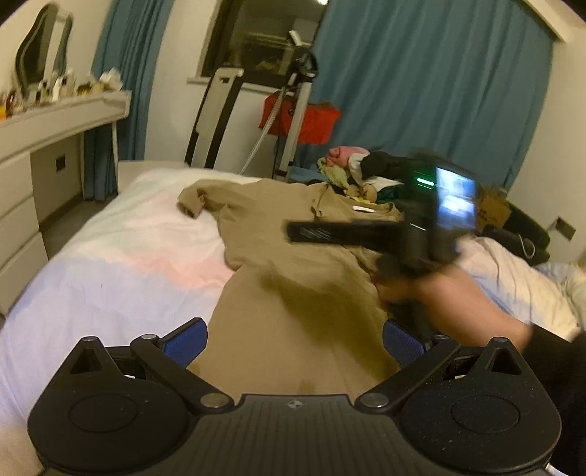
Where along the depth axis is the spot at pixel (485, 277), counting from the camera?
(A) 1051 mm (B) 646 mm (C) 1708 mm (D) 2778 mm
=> (B)
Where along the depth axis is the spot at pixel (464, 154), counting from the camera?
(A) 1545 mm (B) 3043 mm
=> (A)
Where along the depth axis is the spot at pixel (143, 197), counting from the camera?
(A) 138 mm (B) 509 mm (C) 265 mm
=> (B)
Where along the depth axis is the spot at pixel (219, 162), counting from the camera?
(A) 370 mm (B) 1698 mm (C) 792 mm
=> (B)
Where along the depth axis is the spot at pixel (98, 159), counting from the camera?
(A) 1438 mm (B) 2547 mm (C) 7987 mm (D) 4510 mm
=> (A)
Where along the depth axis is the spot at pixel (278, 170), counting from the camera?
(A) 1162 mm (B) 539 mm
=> (A)
